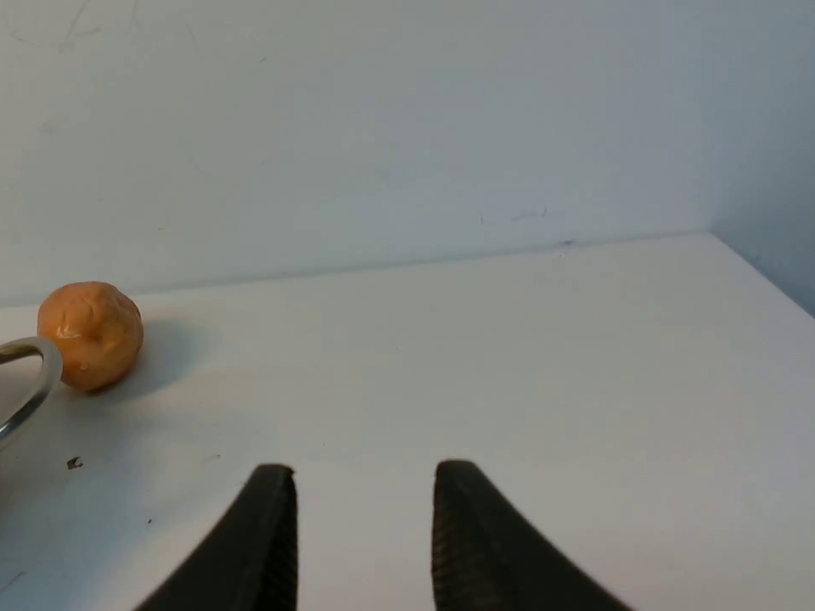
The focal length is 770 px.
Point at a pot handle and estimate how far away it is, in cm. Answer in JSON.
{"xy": [32, 346], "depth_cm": 39.4}
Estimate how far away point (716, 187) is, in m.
0.58
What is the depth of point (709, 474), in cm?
37.0
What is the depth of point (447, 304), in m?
0.54
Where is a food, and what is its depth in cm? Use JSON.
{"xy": [88, 316], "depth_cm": 47.0}
